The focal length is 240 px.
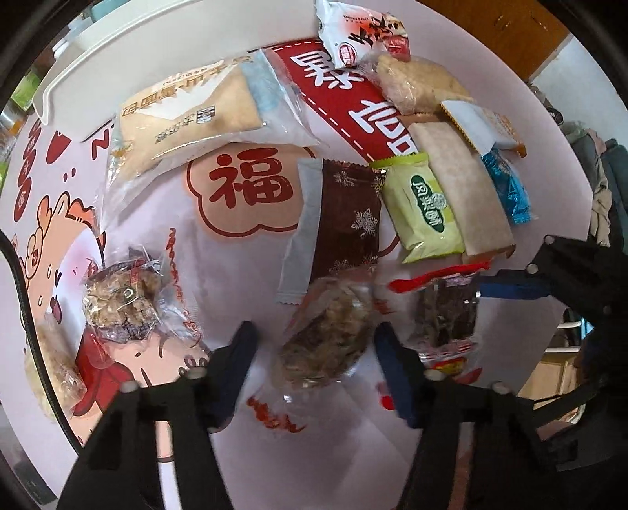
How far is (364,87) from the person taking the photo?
16.3cm

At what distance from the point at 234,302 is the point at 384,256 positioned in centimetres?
8.9

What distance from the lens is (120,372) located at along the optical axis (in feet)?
0.36

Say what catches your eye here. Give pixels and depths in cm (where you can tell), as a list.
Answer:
- brown snowflake packet (345, 223): 12.4 cm
- red-and-white packet (361, 31)
- green packet (425, 209): 12.9 cm
- large beige bread bag (188, 114): 10.8 cm
- round pink table (298, 450): 11.5 cm
- beige cracker pack (466, 181): 13.9 cm

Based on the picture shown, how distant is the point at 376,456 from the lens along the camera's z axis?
11.7 centimetres

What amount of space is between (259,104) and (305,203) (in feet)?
0.32

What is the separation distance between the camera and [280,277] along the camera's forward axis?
13.1 centimetres

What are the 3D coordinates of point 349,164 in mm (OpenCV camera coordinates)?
(22, -59, 131)

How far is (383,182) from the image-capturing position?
13.3 centimetres

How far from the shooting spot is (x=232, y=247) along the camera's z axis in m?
0.13

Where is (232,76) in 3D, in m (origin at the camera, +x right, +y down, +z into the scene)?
(-0.055, -0.129, 0.120)

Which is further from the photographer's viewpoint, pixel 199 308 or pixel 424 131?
pixel 424 131

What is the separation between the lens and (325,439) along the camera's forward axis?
0.12 meters

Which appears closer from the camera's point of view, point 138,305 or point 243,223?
point 138,305

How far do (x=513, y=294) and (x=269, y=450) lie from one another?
0.17 metres

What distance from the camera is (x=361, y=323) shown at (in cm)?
9.9

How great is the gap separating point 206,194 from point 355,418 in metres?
0.16

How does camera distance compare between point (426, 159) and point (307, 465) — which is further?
point (426, 159)
